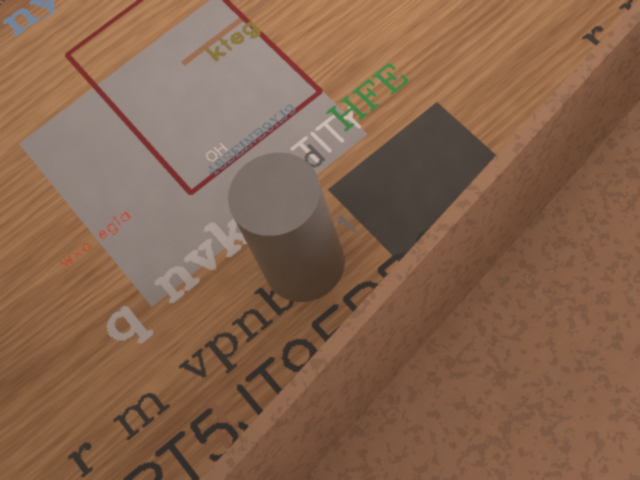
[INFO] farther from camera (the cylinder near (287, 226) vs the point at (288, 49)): The point at (288, 49)
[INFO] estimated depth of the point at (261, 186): 17 in
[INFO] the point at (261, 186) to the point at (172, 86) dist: 5 in
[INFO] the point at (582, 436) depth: 17 in
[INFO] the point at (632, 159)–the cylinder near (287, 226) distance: 6 in
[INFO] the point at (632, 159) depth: 18 in
